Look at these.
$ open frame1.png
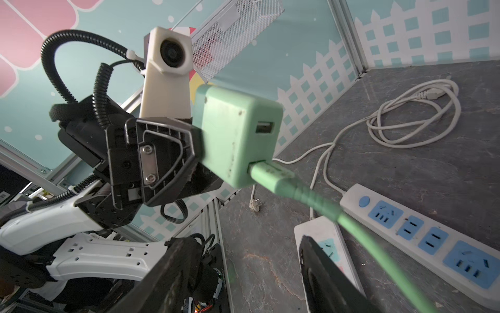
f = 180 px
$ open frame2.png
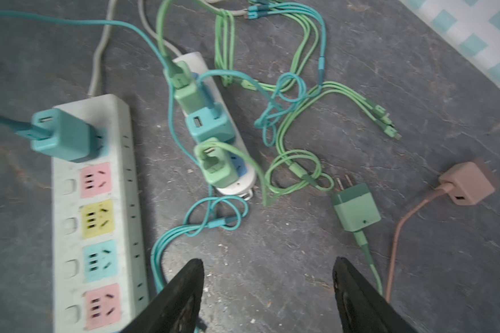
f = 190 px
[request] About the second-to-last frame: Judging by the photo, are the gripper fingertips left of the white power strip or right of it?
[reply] left
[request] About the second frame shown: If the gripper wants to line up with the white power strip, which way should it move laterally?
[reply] left
